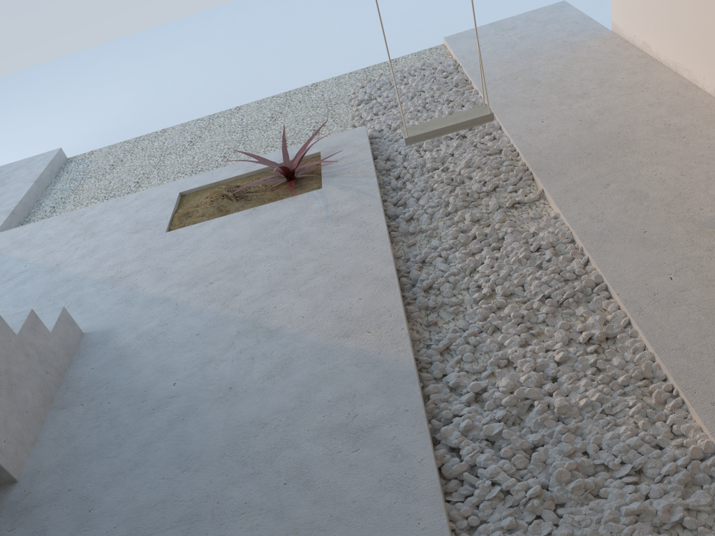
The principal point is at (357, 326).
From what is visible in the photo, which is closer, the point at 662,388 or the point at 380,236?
the point at 662,388

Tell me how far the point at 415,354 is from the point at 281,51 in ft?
26.7

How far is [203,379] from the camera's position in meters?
2.63

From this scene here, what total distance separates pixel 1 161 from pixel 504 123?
26.1 ft

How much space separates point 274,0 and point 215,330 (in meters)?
11.7

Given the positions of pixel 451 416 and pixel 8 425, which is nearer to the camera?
pixel 451 416

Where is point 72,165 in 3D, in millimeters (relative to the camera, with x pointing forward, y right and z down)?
(5719, -2640, -1490)

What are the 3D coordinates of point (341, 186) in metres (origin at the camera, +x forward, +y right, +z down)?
(3.66, -0.09, -0.83)

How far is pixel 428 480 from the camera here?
195 cm

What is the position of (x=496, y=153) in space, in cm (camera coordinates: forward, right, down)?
(369, 83, -104)

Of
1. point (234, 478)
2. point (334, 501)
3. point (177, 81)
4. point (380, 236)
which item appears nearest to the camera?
point (334, 501)

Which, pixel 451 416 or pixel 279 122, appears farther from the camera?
pixel 279 122

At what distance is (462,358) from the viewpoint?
8.12ft

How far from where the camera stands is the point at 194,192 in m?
4.25

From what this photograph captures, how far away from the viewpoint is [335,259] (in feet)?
10.1

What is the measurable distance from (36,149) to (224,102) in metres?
2.98

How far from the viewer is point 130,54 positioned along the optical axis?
12234mm

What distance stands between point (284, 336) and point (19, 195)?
11.9 ft

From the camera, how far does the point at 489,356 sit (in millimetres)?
2442

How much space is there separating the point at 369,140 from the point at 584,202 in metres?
1.69

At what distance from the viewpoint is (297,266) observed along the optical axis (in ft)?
10.2

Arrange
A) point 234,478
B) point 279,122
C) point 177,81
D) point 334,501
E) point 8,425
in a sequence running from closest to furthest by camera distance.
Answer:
point 334,501 → point 234,478 → point 8,425 → point 279,122 → point 177,81

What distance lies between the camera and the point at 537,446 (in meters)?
2.05
